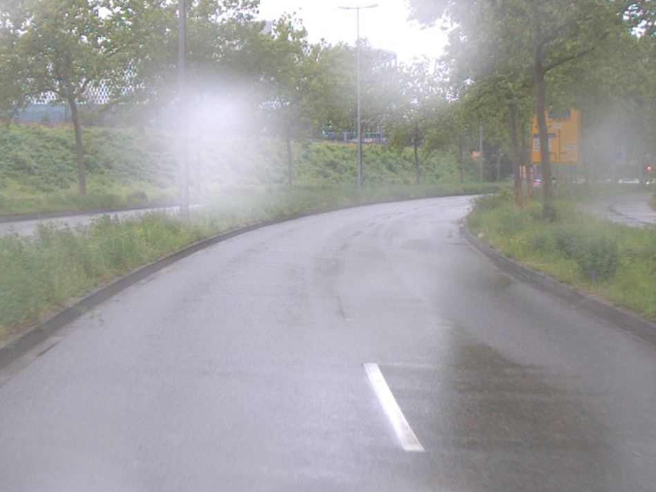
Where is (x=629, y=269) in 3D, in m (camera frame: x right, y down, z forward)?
(4.07, 0.30, 15.52)

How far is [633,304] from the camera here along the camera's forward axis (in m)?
13.1

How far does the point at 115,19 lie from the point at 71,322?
3511 cm

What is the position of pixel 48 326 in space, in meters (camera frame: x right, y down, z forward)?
(-2.61, 0.72, 10.40)

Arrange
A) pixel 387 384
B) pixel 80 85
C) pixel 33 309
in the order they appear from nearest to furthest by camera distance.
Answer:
pixel 387 384 → pixel 33 309 → pixel 80 85

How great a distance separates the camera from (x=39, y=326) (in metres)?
10.2

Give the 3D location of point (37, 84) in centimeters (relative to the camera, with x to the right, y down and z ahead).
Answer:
(-1162, -614, 4392)

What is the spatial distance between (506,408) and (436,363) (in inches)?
66.4

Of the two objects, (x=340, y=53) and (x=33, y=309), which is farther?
(x=340, y=53)

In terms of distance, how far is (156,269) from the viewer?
17736 millimetres

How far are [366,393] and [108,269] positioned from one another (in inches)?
277

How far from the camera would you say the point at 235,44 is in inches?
2574

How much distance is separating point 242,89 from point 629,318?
5431cm

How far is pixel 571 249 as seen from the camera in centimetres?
1578

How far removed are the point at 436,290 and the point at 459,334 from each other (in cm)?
446

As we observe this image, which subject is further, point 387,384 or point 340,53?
point 340,53

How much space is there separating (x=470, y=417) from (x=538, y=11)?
23.1 m

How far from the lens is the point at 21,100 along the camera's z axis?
5006 cm

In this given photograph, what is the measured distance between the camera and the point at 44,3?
41.9 metres

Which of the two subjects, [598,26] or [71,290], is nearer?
[71,290]

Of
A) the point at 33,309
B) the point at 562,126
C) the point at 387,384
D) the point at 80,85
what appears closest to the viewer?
the point at 387,384

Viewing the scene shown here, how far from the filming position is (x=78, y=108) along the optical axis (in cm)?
4700

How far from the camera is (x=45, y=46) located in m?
44.6
